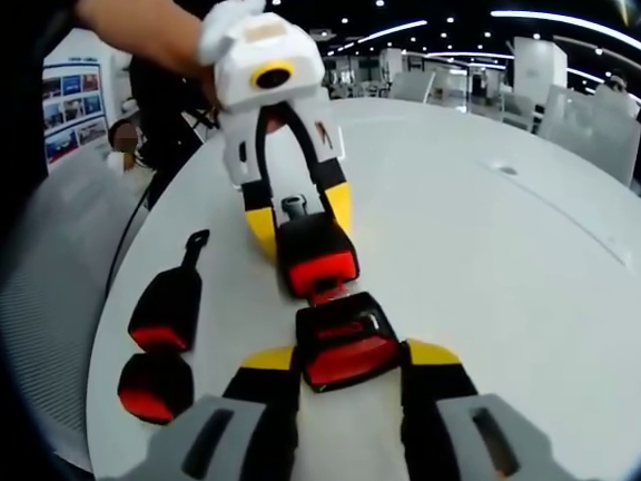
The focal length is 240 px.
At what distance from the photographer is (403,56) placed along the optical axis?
14.662ft

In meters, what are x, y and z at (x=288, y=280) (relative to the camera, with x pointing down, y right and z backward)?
(0.026, -0.022, -0.156)

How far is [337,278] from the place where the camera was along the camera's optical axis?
0.155 m

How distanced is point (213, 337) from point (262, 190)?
114mm

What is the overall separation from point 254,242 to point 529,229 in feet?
0.962

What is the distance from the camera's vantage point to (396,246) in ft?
0.631

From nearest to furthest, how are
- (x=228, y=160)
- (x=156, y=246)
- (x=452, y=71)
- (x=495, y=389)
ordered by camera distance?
1. (x=495, y=389)
2. (x=228, y=160)
3. (x=156, y=246)
4. (x=452, y=71)

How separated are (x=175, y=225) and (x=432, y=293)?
0.323 m

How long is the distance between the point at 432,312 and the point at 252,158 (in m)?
0.169

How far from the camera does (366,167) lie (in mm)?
343

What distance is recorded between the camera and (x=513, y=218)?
198 mm

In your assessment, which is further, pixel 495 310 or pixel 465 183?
pixel 465 183

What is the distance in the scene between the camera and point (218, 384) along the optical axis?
0.379 ft

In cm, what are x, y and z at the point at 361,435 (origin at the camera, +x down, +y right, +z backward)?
(9.7, 1.7, -8.5)

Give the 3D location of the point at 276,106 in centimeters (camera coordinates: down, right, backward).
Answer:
(-10.6, -3.7, -16.3)

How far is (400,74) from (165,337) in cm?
187.3

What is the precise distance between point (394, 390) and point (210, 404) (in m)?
0.092

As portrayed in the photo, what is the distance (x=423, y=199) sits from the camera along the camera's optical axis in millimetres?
248

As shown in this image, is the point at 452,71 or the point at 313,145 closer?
the point at 313,145

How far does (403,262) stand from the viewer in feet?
0.580

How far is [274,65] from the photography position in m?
0.104

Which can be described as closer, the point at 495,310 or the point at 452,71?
the point at 495,310

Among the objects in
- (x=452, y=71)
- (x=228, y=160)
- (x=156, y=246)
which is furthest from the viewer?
(x=452, y=71)
